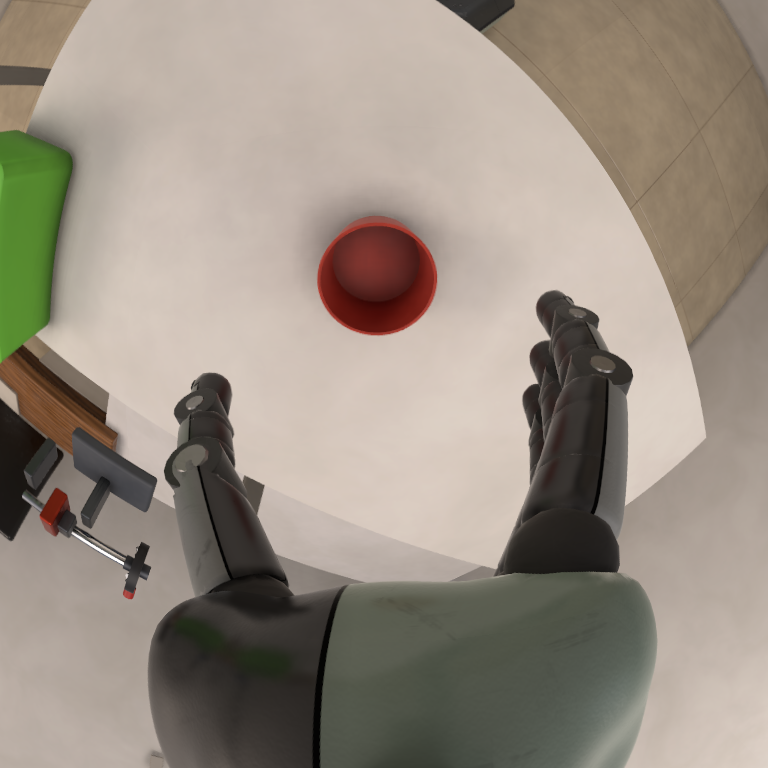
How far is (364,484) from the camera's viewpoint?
48.6 centimetres

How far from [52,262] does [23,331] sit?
0.325 feet

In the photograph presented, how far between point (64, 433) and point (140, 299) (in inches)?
45.06

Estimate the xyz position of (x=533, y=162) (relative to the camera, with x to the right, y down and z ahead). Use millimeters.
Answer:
(142, -210, 240)

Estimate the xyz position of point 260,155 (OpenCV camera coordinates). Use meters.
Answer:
(-0.112, -0.206, 0.233)

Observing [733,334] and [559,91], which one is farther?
[733,334]

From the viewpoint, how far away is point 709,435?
0.981m

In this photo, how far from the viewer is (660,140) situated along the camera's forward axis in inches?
27.78

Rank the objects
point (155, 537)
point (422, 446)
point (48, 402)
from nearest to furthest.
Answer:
point (422, 446), point (48, 402), point (155, 537)

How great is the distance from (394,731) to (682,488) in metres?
1.728

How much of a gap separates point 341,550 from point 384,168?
4.709ft

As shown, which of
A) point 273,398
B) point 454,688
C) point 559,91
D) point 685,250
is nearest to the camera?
point 454,688

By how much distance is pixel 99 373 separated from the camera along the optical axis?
353mm

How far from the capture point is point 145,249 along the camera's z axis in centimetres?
26.9

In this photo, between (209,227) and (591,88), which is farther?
(591,88)

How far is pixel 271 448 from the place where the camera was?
1.434 ft

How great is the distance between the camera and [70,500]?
1017mm

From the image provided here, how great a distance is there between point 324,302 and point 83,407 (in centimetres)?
128.0

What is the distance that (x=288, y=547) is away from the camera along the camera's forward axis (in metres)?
1.313

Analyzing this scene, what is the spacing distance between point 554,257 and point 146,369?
0.508 m

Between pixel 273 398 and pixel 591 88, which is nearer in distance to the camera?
pixel 273 398

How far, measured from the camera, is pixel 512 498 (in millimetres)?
531

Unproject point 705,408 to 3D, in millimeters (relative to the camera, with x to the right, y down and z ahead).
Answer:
(1561, 119, 1049)
